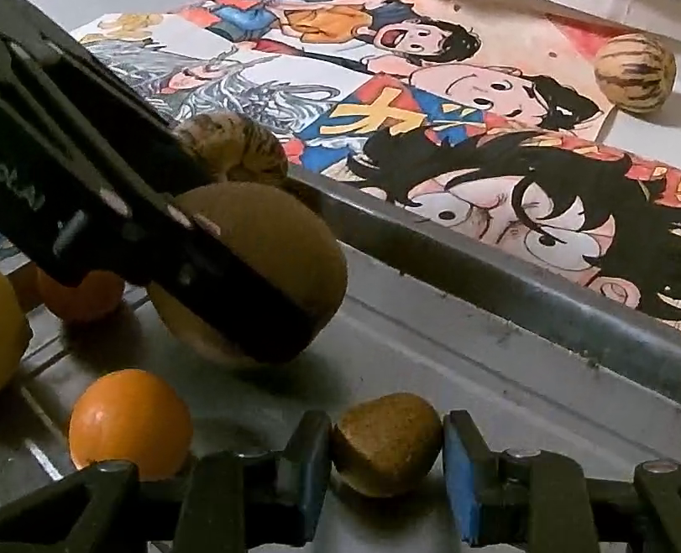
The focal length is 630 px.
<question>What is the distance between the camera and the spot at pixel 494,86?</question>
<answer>38.2 centimetres</answer>
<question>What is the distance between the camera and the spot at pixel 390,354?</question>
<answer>20.8 centimetres</answer>
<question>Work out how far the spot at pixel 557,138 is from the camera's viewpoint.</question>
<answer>32.2 centimetres</answer>
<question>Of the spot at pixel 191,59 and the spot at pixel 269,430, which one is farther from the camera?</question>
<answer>the spot at pixel 191,59</answer>
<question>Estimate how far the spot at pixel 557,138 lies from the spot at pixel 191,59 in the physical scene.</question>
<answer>25.2 centimetres</answer>
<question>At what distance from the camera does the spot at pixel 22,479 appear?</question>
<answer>17.0 centimetres</answer>
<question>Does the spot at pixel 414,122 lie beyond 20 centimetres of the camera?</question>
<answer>yes</answer>
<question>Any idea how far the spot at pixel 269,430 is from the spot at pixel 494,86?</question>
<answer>28.5 centimetres</answer>
